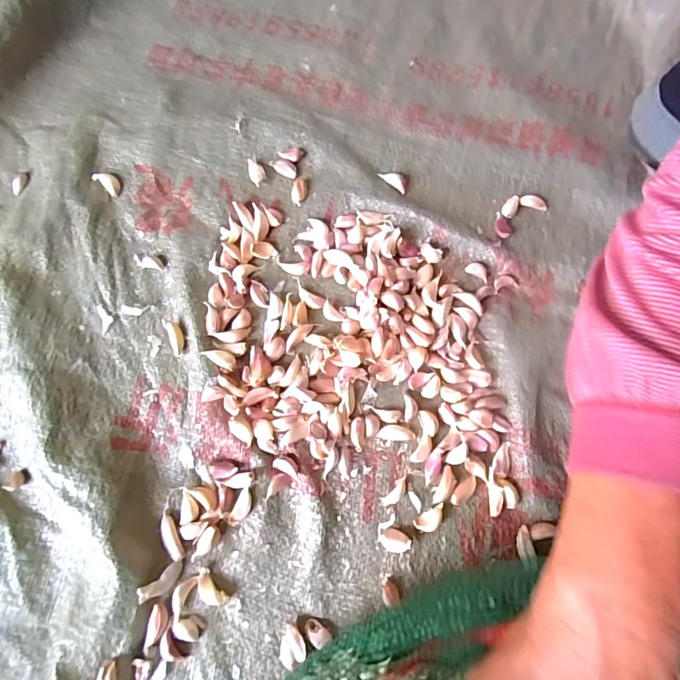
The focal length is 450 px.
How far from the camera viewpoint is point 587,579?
202 mm

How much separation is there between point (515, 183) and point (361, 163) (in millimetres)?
142

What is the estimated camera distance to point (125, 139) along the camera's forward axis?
403mm

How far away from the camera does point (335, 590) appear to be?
0.331 m

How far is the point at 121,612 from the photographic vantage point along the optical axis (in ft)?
1.009

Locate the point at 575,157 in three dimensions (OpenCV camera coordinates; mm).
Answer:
(213, -165, 411)

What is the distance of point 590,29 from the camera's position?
0.463 metres

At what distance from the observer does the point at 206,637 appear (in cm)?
32.3

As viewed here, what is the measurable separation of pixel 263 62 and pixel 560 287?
343mm

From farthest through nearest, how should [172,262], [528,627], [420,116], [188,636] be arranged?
[420,116] > [172,262] > [188,636] > [528,627]

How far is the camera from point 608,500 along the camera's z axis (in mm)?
208

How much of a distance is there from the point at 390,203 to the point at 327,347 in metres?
0.141

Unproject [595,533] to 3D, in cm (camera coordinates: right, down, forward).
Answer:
(11.6, 8.8, 20.6)

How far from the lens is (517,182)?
16.26 inches

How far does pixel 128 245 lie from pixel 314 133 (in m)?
0.192

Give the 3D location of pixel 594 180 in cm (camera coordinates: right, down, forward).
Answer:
(22.9, -14.3, 40.9)

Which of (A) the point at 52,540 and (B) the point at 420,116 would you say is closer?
(A) the point at 52,540

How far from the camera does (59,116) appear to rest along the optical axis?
41.5 centimetres

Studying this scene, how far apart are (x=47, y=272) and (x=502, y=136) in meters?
0.414

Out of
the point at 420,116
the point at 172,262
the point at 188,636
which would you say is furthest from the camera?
the point at 420,116

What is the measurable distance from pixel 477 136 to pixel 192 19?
0.299 m

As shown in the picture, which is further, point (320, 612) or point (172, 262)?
point (172, 262)

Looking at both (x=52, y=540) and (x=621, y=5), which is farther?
(x=621, y=5)
